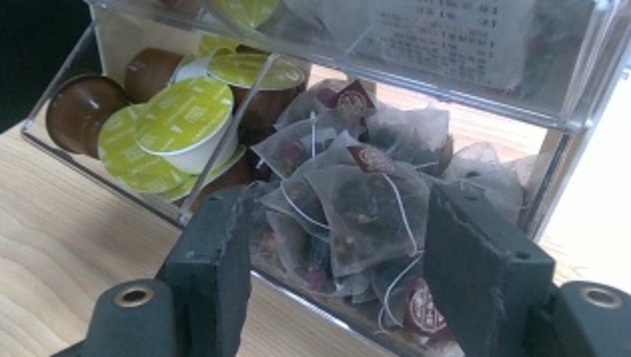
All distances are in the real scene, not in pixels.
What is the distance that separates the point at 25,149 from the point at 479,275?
1.308 feet

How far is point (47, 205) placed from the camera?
0.311 m

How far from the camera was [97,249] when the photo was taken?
27.8 centimetres

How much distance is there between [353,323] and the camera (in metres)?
0.156

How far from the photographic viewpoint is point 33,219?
30.2 cm

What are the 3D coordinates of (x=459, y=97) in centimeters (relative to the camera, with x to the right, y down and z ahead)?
(4.9, -2.7, 15.1)

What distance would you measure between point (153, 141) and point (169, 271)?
0.495 ft

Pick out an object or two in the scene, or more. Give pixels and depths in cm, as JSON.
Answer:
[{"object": "coffee capsules", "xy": [183, 121], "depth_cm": 21.2}, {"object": "white paper insert", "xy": [437, 23], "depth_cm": 12.3}, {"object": "tea bags", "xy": [359, 203], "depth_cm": 17.6}]

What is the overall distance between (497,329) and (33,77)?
1237 millimetres

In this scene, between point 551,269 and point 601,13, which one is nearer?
point 551,269

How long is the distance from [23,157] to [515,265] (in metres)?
0.398

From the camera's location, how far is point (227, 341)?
77 mm

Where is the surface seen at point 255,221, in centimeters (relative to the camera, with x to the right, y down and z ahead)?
(-3.0, 2.1, 21.3)

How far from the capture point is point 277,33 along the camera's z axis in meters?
0.185

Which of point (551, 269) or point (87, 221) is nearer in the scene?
point (551, 269)

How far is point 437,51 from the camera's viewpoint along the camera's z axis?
0.441ft

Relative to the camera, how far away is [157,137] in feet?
0.687

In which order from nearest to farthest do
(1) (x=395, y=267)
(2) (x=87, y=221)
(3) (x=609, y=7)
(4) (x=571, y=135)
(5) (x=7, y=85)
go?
1. (3) (x=609, y=7)
2. (4) (x=571, y=135)
3. (1) (x=395, y=267)
4. (2) (x=87, y=221)
5. (5) (x=7, y=85)
